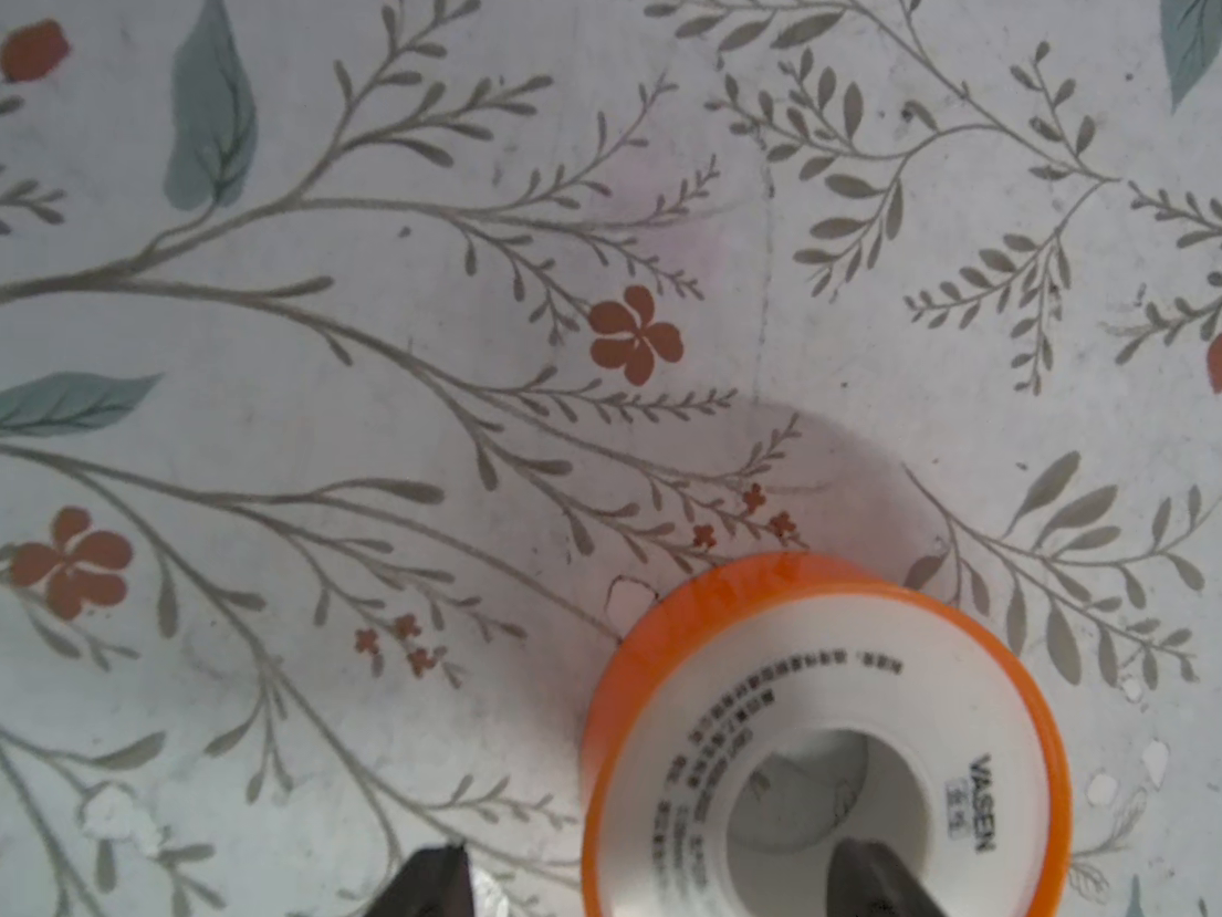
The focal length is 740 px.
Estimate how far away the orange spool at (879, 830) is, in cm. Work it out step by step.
Physical size ≈ 7.1 cm
Edge pixels: (581, 859), (1070, 813)
Apparent size = √((1070 − 581)² + (859 − 813)²) = 491 px
Distance from the camera = focal length × physical size ÷ apparent size = 740 × 7.1 ÷ 491 = 10.7 cm
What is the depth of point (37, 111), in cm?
10.3
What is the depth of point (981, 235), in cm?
12.1
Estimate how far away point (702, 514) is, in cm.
12.0
